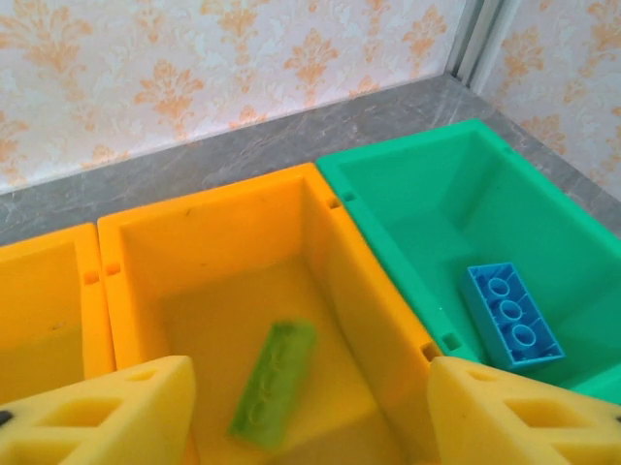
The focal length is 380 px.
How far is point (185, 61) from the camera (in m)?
0.323
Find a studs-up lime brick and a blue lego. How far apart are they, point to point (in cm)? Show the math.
Studs-up lime brick: at (270, 394), depth ≈ 20.8 cm
Blue lego: at (516, 334), depth ≈ 22.3 cm
Difference in the image plane ≈ 14.6 cm
Depth difference = 22.3 − 20.8 = 1.5 cm
Straight-line distance = √(difference in the image plane² + depth difference²) = √(14.6² + 1.5²) = 14.7 cm
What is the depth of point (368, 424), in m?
0.205
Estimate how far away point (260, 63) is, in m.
0.356
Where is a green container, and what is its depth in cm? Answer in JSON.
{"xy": [442, 201], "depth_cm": 29.0}
